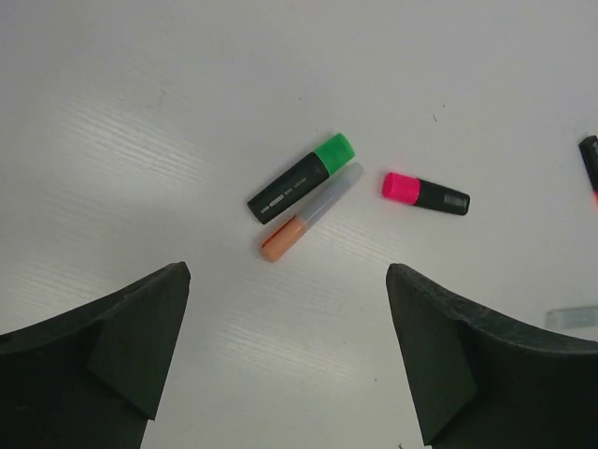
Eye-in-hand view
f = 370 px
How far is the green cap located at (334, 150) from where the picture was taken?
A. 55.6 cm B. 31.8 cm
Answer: B
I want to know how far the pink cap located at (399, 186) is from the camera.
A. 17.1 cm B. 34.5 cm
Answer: B
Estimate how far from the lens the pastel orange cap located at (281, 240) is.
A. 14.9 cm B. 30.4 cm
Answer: B
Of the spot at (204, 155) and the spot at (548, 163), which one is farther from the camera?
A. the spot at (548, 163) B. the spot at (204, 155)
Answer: A
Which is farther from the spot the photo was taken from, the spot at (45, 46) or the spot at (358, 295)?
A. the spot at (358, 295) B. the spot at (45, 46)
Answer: A
